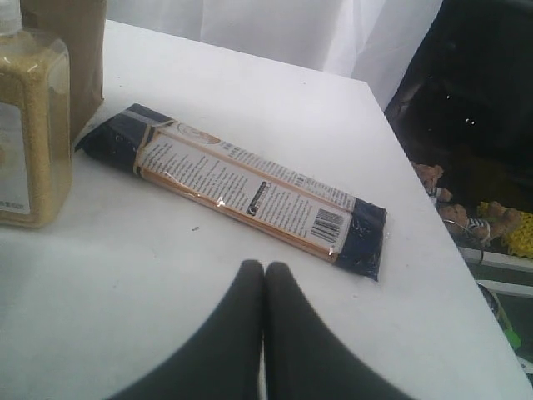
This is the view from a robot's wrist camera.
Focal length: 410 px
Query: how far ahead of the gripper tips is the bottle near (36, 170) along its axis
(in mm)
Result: 166 mm
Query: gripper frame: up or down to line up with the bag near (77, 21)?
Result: up
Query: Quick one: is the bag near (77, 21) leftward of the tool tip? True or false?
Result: true
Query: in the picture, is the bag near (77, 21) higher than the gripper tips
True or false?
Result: true
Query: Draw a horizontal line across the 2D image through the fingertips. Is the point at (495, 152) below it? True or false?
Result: false
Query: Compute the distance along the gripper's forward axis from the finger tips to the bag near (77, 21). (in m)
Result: 0.290 m
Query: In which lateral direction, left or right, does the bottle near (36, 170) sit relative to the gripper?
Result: left
